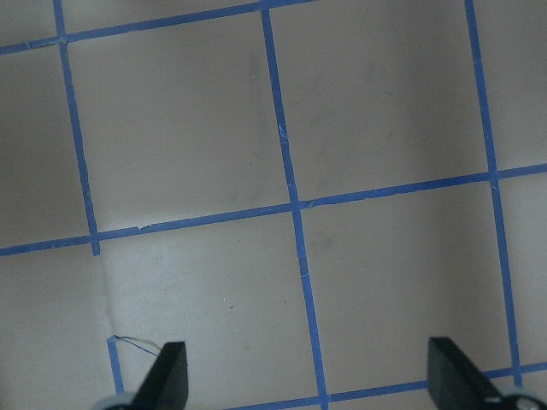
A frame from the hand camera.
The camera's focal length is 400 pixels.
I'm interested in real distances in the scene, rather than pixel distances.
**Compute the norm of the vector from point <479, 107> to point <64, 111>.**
495 mm.

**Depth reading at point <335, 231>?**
479 mm.

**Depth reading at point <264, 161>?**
476 mm.

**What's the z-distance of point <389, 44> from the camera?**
468 mm.

